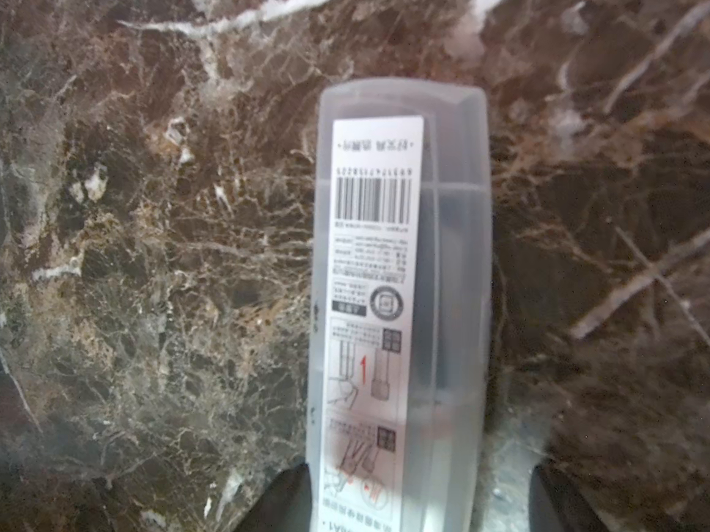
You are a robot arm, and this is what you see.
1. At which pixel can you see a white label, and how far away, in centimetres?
(375, 258), 9.6 cm
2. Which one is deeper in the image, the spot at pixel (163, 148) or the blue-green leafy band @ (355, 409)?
not in frame
